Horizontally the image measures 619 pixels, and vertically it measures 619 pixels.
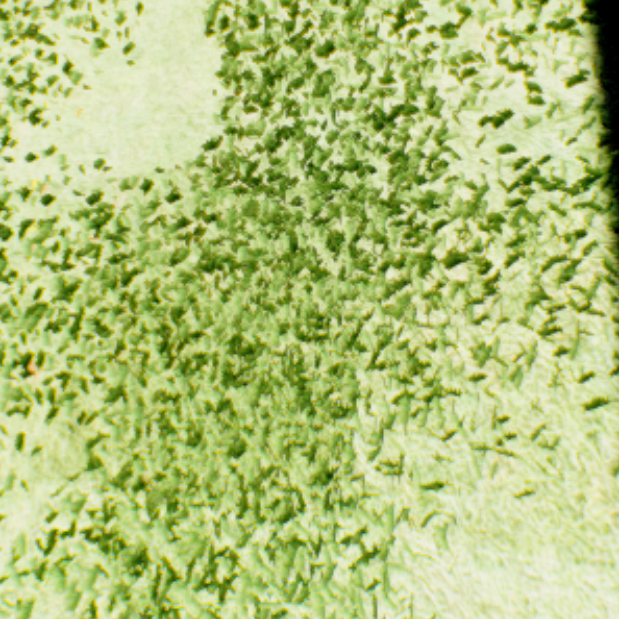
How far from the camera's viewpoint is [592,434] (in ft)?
9.23

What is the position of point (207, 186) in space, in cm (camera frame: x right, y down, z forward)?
(-66, -81, 428)

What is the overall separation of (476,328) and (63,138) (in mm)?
3727

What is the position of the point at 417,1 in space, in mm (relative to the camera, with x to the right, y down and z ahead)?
(683, -1935, 3888)

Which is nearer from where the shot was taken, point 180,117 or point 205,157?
point 205,157

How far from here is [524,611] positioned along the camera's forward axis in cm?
280

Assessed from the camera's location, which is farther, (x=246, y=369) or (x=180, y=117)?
(x=180, y=117)

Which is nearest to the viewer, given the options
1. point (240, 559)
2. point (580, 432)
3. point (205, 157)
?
point (580, 432)

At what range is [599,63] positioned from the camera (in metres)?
3.20

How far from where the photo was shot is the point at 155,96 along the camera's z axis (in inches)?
191

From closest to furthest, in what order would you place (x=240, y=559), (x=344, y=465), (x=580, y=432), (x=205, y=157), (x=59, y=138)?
(x=580, y=432)
(x=344, y=465)
(x=240, y=559)
(x=205, y=157)
(x=59, y=138)

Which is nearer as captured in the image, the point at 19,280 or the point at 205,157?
the point at 205,157

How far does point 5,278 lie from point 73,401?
1262mm

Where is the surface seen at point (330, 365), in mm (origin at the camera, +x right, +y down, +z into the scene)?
(105, 250, 3417)

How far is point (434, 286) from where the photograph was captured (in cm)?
326

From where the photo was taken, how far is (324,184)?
12.3 ft

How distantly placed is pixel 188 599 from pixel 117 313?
1.63m

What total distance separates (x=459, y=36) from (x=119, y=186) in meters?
2.51

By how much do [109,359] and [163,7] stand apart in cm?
300

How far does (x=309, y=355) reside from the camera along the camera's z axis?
3532 mm

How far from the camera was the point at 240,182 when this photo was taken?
13.6ft

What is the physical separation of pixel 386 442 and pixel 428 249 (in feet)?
3.04

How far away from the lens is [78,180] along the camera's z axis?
16.2 feet
